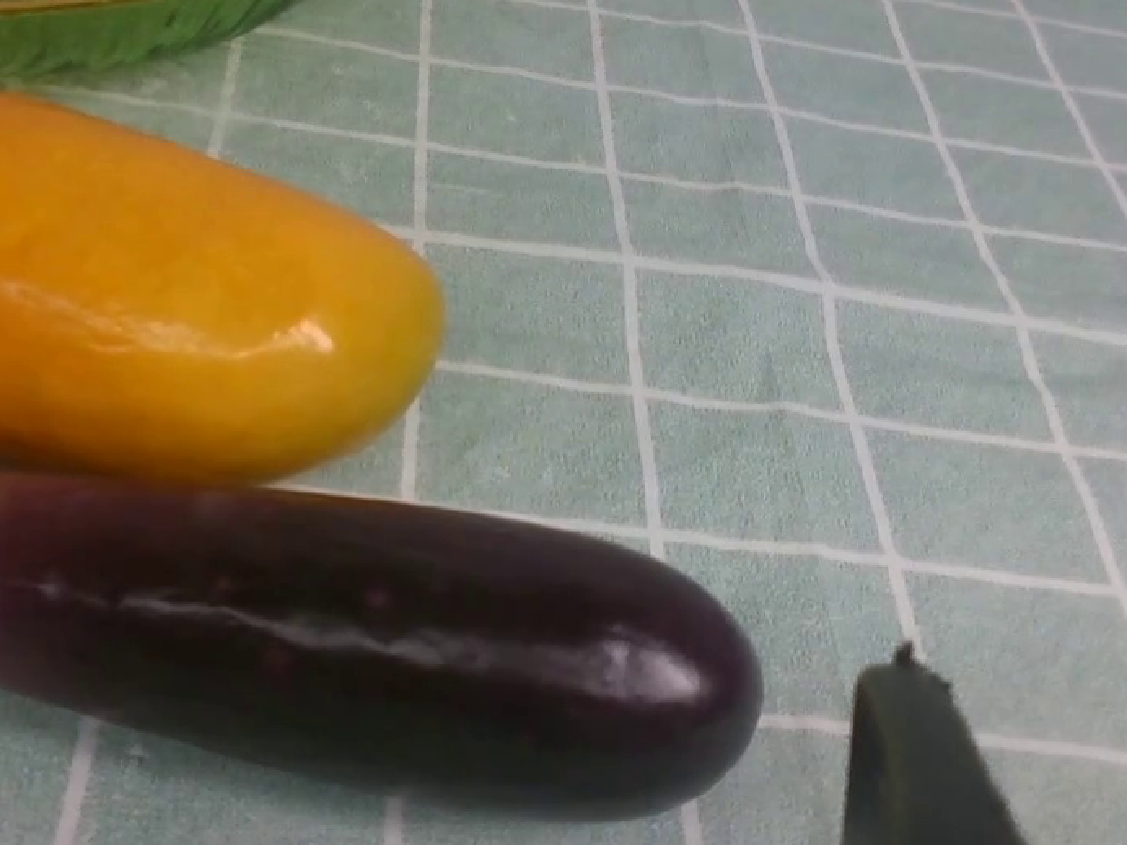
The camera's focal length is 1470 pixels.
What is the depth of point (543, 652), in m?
0.201
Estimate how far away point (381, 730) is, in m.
0.199
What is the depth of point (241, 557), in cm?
20.2
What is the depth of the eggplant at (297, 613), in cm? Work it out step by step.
Real size ≈ 3.9 cm
Endpoints: (270, 766), (320, 494)
Apparent size = √((320 - 270)² + (766 - 494)²) = 277 px
Distance from the camera = focal length × real size / apparent size = 1470 × 3.9 / 277 = 20.7 cm
